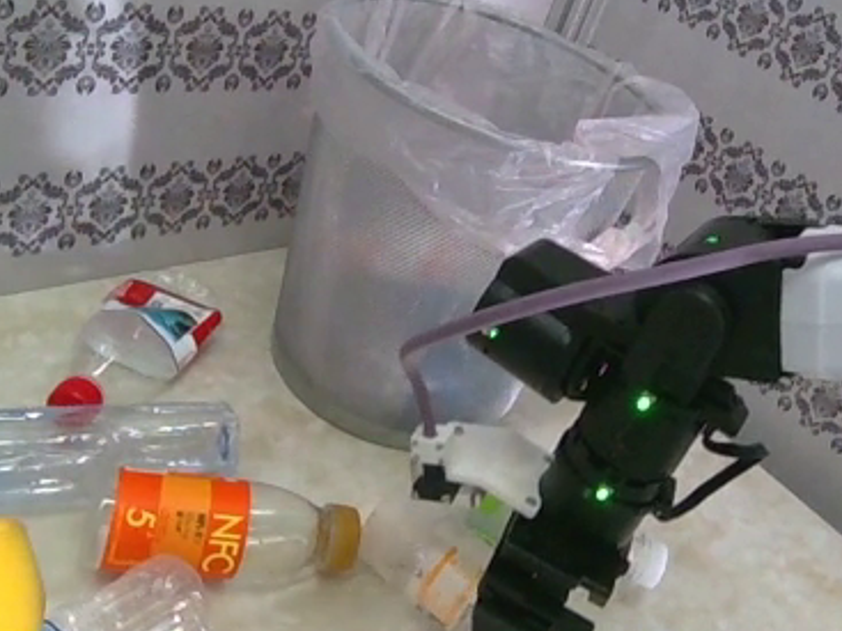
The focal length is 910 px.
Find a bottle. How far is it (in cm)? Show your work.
Position in the image: (24, 462)
Endpoints: (75, 408), (79, 507)
Size in pixels = sqrt((79 - 75)^2 + (507 - 408)^2) = 99 px
True size: about 5.9 cm
Distance = focal length * true size / size in pixels = 910 * 5.9 / 99 = 54.2 cm
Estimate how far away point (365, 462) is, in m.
0.67
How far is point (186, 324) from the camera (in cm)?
67.4
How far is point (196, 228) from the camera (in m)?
0.78
